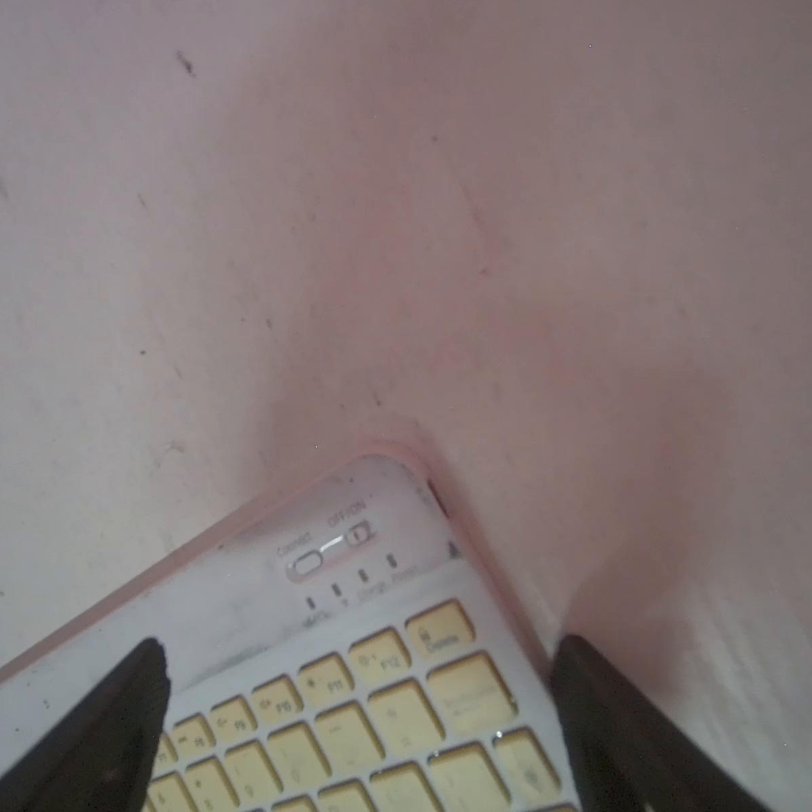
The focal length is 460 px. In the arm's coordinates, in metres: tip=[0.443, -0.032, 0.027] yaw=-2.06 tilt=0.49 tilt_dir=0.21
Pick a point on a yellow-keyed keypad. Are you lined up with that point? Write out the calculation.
Yellow-keyed keypad: at (463, 773)
Going straight down, the gripper lands at: (368, 651)
Error right in the picture ≈ 0.021 m
Error up in the picture ≈ -0.022 m
Picture right, in the arm's axes = (cos(yaw), sin(yaw)) = (cos(-2.06), sin(-2.06)) = (-0.470, -0.883)
Picture up, in the arm's axes = (-sin(yaw), cos(yaw)) = (0.883, -0.470)
Move = error right × picture right + error up × picture up = 0.021 × (-0.470, -0.883) + (-0.022) × (0.883, -0.470) = (-0.029, -0.008) m
Target = tip + move = (0.443, -0.032) + (-0.029, -0.008) = (0.414, -0.040) m
Length of the move = √((-0.029)² + (-0.008)²) = 0.030 m
Lined up (within 0.02 m)? 0.030 ≥ 0.02, so no
